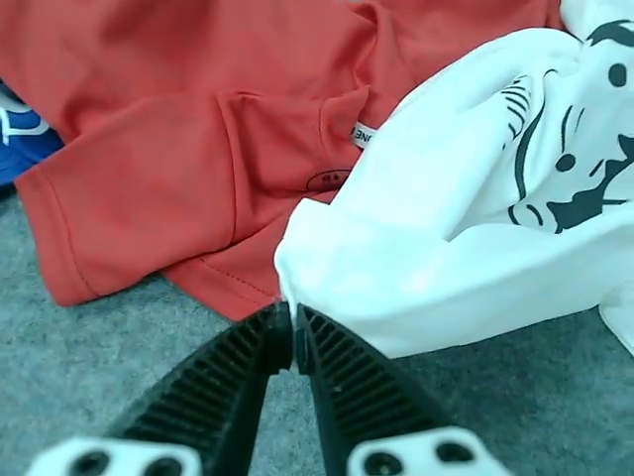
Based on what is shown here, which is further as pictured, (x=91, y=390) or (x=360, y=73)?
(x=360, y=73)

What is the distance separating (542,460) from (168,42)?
0.249 metres

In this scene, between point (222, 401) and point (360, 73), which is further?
point (360, 73)

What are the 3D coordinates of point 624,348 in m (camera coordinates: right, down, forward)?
(0.143, 0.052, 0.204)

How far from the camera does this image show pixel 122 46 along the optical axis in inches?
8.25

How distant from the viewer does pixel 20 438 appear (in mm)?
190

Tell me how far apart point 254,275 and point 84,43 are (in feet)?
0.430

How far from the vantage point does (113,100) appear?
20.9 centimetres

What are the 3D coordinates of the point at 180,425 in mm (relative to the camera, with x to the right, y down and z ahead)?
(-23, 35, 83)

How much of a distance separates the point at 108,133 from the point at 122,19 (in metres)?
0.053

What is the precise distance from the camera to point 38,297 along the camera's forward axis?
0.694 feet

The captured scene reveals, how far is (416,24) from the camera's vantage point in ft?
0.830

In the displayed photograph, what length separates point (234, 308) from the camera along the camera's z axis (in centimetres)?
20.3

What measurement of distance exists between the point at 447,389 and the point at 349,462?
0.139 metres

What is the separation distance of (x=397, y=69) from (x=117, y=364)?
0.628 feet

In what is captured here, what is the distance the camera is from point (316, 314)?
0.405ft

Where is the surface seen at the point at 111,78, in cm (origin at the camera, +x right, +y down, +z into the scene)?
(-9.0, -7.1, 20.8)

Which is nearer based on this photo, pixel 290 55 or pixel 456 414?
pixel 456 414

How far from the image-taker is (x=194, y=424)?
0.275 feet

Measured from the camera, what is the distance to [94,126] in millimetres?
204

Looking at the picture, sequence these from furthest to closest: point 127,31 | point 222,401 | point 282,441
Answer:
point 127,31 > point 282,441 > point 222,401

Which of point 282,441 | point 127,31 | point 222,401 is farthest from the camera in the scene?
point 127,31
